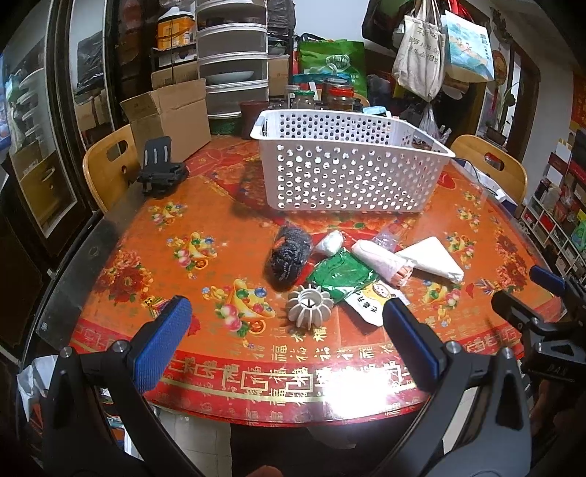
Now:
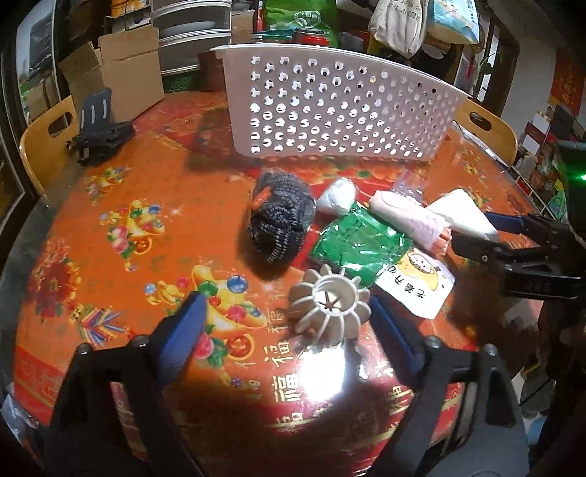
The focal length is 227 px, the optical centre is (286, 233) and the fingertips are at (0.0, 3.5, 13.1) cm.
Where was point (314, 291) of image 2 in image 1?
[299, 296]
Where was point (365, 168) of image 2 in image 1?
[362, 220]
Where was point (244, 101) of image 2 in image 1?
[273, 173]
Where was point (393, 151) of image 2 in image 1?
[385, 206]
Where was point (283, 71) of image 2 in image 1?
[299, 155]
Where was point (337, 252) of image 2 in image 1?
[321, 278]
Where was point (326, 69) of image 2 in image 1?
[328, 153]
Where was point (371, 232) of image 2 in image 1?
[349, 268]
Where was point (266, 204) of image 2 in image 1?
[281, 247]
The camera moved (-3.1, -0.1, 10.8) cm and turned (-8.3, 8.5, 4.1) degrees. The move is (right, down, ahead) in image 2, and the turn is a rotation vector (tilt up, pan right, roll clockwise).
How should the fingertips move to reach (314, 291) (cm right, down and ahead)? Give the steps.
Same point in image 1: (299, 296)
Lens distortion: small
With the camera's turn undone = (299, 296) rotated by (8.3, -8.5, -4.1) degrees = (269, 262)
Disparity in x = 269 - 314 = -45 px
Pixels from centre = 269 - 286 = -17 px
Depth = (focal length · move right - pixels from centre · move ahead) / disparity = (227 · (-3.1) - (-17) · 10.8) / (-45) = (-703.7 - (-183.6)) / (-45) = -520.1 / (-45) = 11.6 cm
Right of the camera ≈ 1.5 cm
Down from the camera ≈ 3.1 cm
From the fingertips = (right, down, depth) - fingertips = (1.5, 3.1, 11.6) - (0.0, 3.5, 13.1) = (1.5, -0.4, -1.5) cm
Between the fingers? yes
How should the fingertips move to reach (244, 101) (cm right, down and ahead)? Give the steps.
Same point in image 1: (273, 173)
Lens distortion: too large to triangulate
Estimated depth ≈ 18.5 cm
Right of the camera ≈ -3.9 cm
Down from the camera ≈ -12.4 cm
From the fingertips = (right, down, depth) - fingertips = (-3.9, -12.4, 18.5) - (0.0, 3.5, 13.1) = (-3.9, -15.9, 5.4) cm
Between the fingers? no
